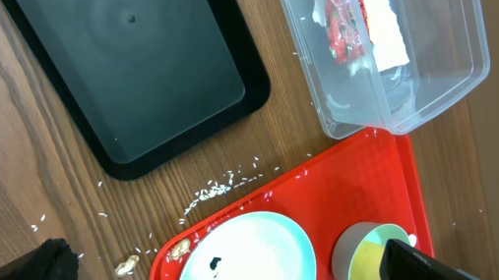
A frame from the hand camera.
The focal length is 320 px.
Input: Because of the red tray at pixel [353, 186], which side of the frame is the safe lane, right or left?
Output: left
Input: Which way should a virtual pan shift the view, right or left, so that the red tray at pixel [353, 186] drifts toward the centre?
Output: right
